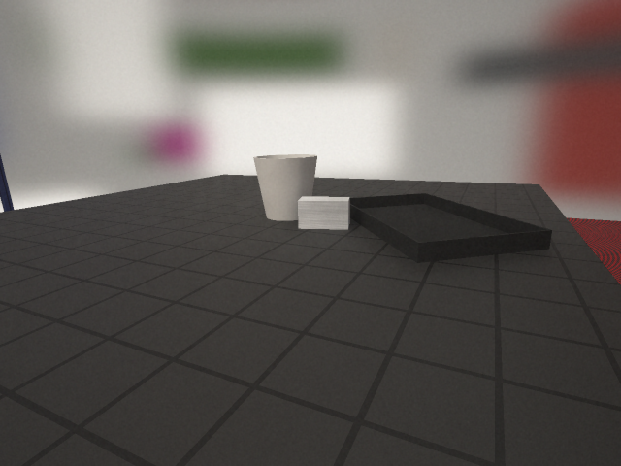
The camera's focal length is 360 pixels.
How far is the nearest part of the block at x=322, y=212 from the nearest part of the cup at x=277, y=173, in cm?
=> 1.4
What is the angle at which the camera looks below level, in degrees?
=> 15
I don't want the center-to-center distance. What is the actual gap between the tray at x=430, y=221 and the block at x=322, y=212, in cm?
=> 1.1
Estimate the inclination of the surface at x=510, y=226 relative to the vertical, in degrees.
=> 0
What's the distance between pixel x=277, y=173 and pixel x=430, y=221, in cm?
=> 20.0
